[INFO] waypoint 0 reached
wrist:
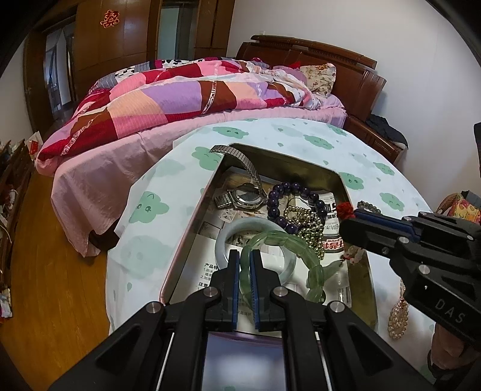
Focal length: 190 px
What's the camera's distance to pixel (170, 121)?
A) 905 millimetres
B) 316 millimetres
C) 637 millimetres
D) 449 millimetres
C
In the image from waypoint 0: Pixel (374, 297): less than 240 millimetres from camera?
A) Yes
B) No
A
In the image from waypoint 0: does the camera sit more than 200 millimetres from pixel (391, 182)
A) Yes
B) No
A
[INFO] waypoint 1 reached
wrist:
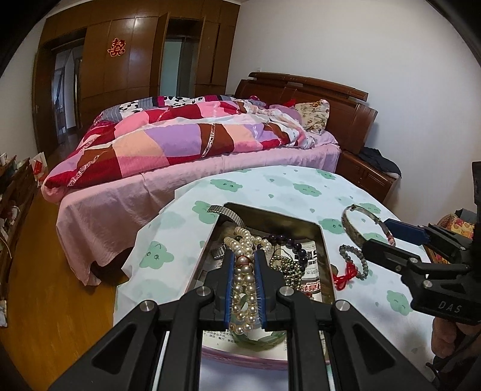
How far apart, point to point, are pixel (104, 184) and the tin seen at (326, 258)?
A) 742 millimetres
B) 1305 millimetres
A
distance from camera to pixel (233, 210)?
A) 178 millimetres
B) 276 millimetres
B
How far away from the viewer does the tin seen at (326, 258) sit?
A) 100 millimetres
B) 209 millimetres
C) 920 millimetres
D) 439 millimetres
B
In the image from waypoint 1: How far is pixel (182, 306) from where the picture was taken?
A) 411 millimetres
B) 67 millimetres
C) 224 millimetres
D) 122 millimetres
B
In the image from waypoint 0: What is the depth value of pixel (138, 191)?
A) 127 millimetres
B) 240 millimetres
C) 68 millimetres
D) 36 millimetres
B
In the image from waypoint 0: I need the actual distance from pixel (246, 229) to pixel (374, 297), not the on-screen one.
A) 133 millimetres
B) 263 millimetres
A
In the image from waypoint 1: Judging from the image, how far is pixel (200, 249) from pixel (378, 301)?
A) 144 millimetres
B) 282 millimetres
B
